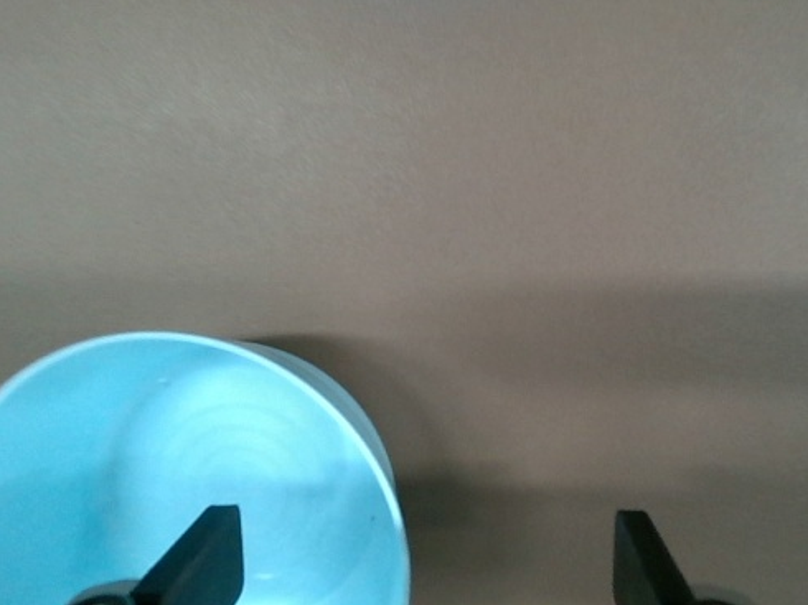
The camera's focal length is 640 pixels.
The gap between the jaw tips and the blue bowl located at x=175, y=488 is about 0.090 metres.
